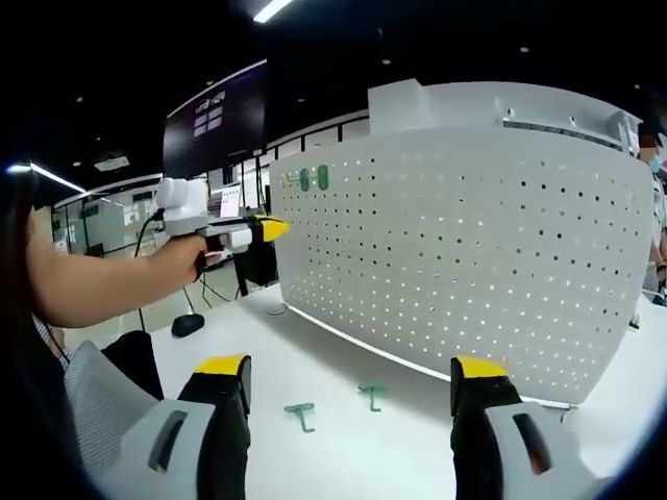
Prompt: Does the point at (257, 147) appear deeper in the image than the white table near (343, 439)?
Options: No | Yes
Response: Yes

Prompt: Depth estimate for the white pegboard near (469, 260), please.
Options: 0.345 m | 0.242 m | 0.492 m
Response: 0.242 m

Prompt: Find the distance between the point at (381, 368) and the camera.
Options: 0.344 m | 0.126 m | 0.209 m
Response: 0.344 m

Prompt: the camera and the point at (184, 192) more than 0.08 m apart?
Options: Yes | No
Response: Yes

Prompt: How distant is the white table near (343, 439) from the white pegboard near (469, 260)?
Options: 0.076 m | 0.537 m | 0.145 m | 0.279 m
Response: 0.279 m

